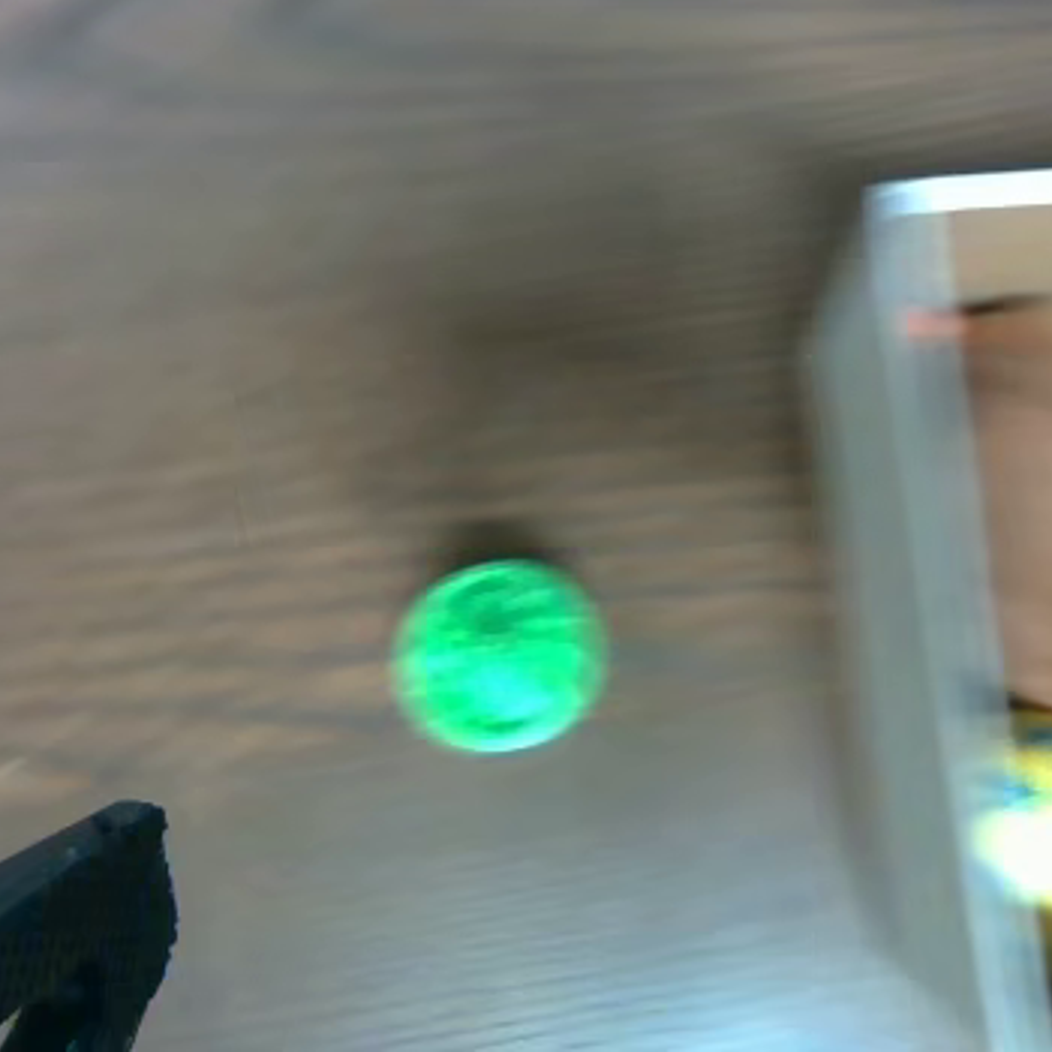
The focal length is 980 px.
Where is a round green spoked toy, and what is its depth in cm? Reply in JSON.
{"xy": [503, 641], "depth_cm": 27.1}
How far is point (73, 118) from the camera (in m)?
0.332
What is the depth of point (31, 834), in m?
0.282
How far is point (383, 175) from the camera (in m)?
0.329
